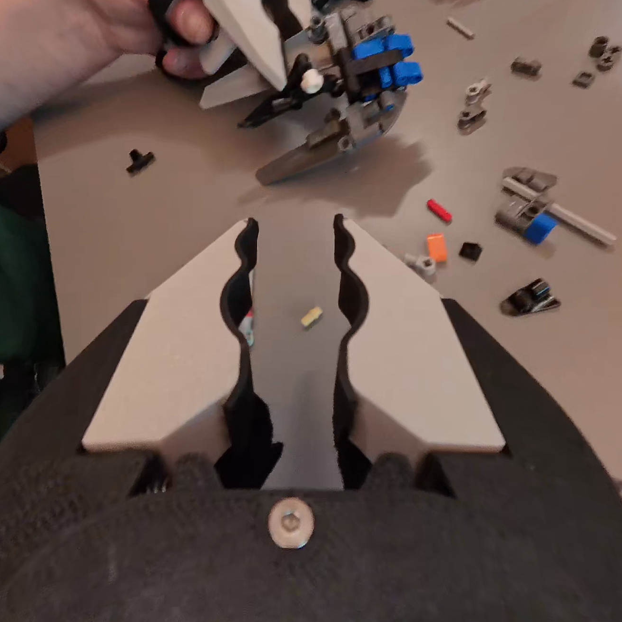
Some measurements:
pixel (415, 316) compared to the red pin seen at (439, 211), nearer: pixel (415, 316)
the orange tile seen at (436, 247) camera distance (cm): 19.6
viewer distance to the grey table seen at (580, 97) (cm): 20.2
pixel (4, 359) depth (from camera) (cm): 23.3
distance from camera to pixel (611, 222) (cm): 18.4
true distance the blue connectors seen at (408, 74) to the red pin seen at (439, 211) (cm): 7.1
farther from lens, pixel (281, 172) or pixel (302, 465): pixel (281, 172)
